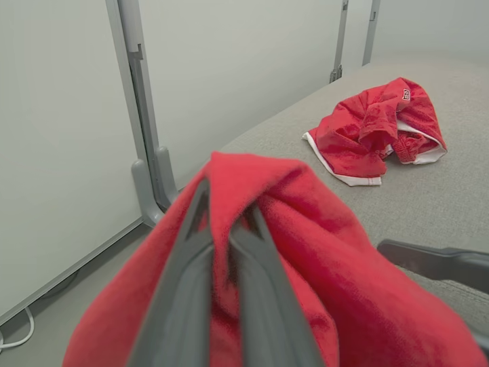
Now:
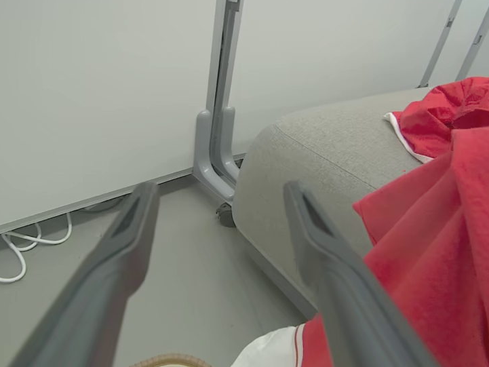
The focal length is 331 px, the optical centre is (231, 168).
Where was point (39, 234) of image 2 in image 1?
[1, 339]
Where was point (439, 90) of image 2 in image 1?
[343, 106]
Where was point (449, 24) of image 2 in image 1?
[345, 7]
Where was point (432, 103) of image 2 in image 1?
[339, 122]
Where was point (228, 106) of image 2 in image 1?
[160, 148]
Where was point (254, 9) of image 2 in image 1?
[158, 53]
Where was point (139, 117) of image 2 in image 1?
[71, 191]
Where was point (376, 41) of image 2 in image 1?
[283, 44]
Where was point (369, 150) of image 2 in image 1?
hidden
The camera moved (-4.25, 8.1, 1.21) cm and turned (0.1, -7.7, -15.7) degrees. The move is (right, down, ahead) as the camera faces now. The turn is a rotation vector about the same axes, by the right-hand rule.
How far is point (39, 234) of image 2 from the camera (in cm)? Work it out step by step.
In image 1: (1, 339)
Lens distortion: too large to triangulate
Estimated depth ≈ 72.4 cm
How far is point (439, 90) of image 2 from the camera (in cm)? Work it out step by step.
In image 1: (343, 106)
Lens distortion: small
With the camera's turn undone = (343, 106) rotated by (-0.1, 7.7, 15.7) degrees = (408, 144)
Disparity in y = 144 - 90 = 54 px
Pixels from centre = 144 - 168 = -24 px
Depth = (focal length * move down - pixels from centre * move ahead) / disparity = (331 * 8.1 - (-24) * 1.21) / 54 = (2681.1 - (-29.04)) / 54 = 2710.14 / 54 = 50.2 cm
